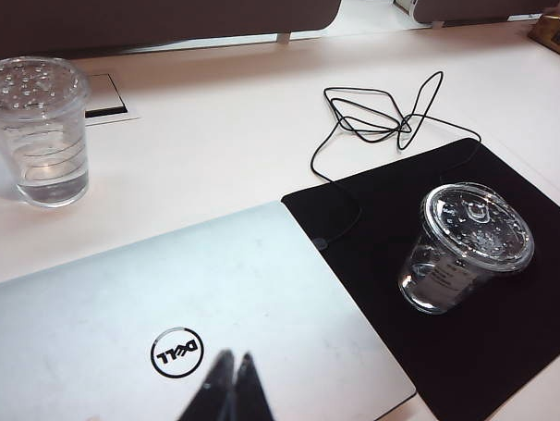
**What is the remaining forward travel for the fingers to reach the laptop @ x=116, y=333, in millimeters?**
About 176 millimeters, forward only.

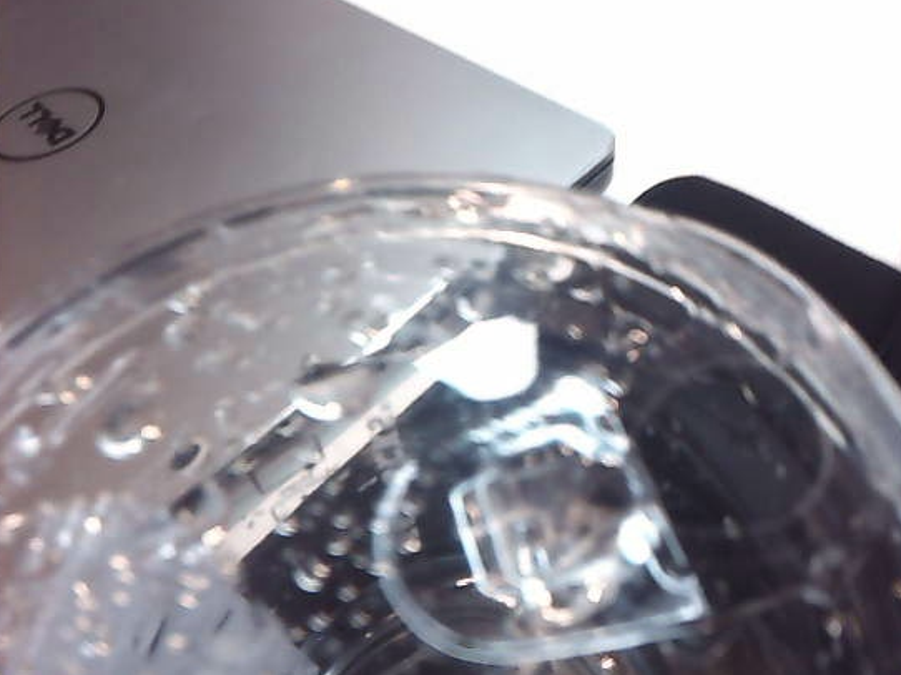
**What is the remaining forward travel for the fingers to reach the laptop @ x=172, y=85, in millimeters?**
About 218 millimeters, forward only.

